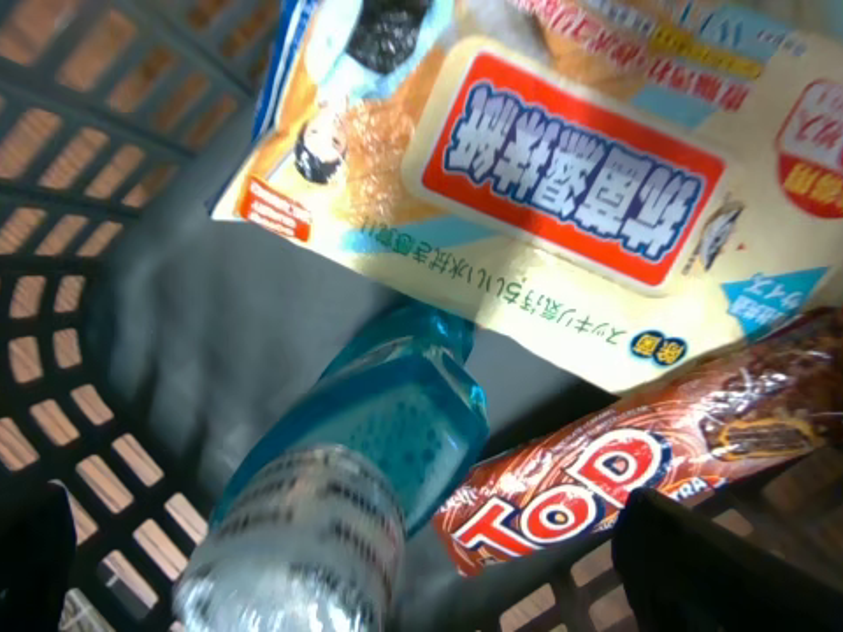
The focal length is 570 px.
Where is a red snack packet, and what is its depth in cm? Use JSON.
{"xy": [770, 401], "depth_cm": 17.7}
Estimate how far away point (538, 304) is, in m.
0.191
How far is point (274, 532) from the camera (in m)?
0.084
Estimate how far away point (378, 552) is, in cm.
8.9
